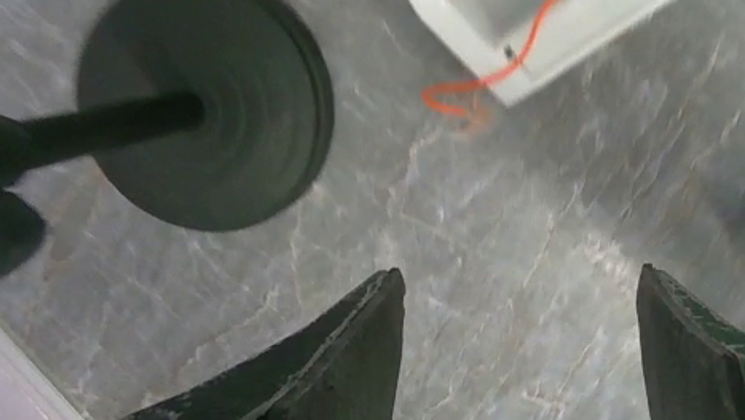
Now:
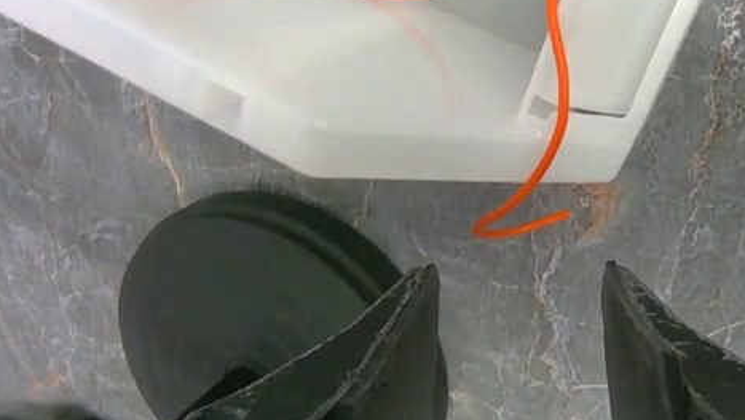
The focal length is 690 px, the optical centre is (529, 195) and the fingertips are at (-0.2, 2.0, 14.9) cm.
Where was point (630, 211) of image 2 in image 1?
[490, 132]
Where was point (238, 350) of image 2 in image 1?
[203, 83]
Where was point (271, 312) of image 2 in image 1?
[249, 72]
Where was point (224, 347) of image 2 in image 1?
[193, 76]
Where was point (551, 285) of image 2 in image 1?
[422, 149]
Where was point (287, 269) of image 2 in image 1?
[275, 52]
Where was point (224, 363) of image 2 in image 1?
[183, 85]
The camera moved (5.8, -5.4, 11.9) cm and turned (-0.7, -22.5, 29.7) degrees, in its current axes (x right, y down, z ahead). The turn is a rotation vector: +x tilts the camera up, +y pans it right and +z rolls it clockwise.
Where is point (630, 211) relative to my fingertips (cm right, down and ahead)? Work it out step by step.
Same point in image 1: (490, 132)
Lens distortion: small
Corrected for the turn = (490, 132) rotated by (0.7, 22.5, -29.7) degrees = (727, 78)
Shift in y = 78 − 211 = -133 px
Pixels from centre = 78 − 195 = -117 px
Depth = (focal length × move down − pixels from centre × move ahead) / shift = (690 × (-5.4) − (-117) × 11.9) / (-133) = (-3726 − (-1392.3)) / (-133) = -2333.7 / (-133) = 17.5 cm
Right of the camera = (x − centre x) × depth / focal length = (630 − 529) × 17.5 / 690 = 2.6 cm
Down from the camera = (y − centre y) × depth / focal length = (211 − 195) × 17.5 / 690 = 0.4 cm
Offset = (right, down, depth) − fingertips = (2.6, 0.4, 17.5) − (-0.2, 2.0, 14.9) = (2.8, -1.6, 2.6) cm
Would closing now pinch that exact spot? no
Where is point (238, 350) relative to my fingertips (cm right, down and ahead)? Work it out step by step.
Same point in image 1: (203, 83)
Lens distortion: small
Corrected for the turn = (203, 83) rotated by (0.7, 22.5, -29.7) degrees = (472, 180)
Shift in x = 472 − 238 = 234 px
Pixels from centre = 472 − 529 = -57 px
Depth = (focal length × move right − pixels from centre × move ahead) / shift = (690 × 5.8 − (-57) × 11.9) / 234 = (4002 − (-678.3)) / 234 = 4680.3 / 234 = 20.0 cm
Right of the camera = (x − centre x) × depth / focal length = (238 − 529) × 20.0 / 690 = -8.4 cm
Down from the camera = (y − centre y) × depth / focal length = (350 − 195) × 20.0 / 690 = 4.5 cm
Offset = (right, down, depth) − fingertips = (-8.4, 4.5, 20.0) − (-0.2, 2.0, 14.9) = (-8.2, 2.5, 5.1) cm
Would closing now pinch that exact spot? no
